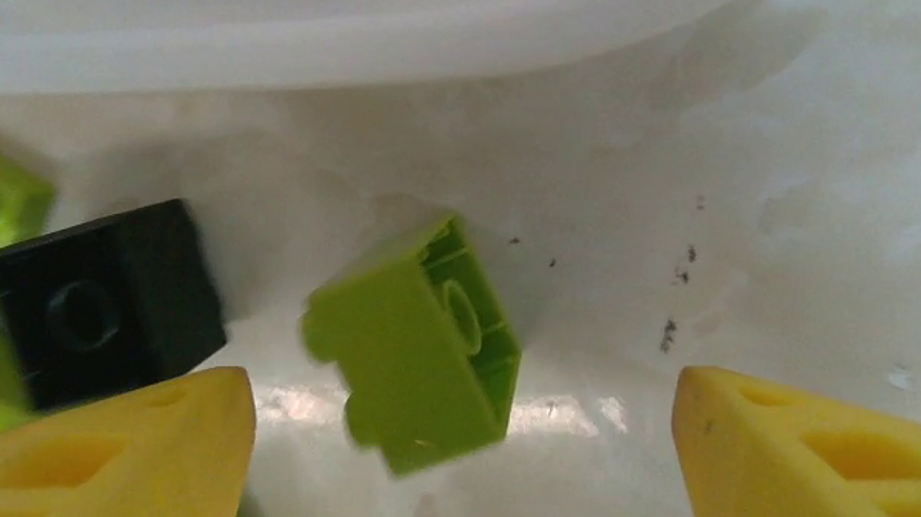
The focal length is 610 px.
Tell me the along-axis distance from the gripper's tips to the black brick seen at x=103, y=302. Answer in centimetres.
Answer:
1.8 cm
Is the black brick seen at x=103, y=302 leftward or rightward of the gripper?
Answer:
left
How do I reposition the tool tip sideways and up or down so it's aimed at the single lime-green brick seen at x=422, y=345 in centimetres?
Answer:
left: 0.6 cm and up: 1.1 cm
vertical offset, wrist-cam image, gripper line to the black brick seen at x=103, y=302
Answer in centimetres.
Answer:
up: 0.4 cm
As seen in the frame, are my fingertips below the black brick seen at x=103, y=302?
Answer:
yes
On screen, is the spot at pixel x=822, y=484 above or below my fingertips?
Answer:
below
